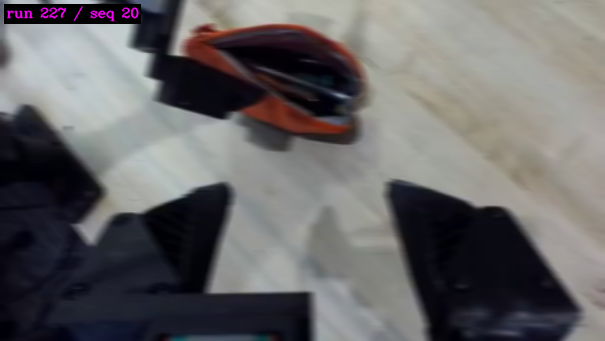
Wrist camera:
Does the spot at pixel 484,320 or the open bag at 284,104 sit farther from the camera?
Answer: open bag at 284,104
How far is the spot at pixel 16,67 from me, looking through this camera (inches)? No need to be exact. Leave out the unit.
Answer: 22
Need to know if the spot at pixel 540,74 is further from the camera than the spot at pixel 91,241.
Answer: no
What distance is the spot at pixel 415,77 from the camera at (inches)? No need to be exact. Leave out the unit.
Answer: 17
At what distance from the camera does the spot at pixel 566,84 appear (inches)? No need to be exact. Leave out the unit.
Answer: 16
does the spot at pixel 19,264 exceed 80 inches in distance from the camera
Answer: no
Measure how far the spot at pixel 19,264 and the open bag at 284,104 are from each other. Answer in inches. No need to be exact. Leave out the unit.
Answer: 68
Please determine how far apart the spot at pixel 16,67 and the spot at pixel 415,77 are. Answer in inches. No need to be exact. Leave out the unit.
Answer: 24
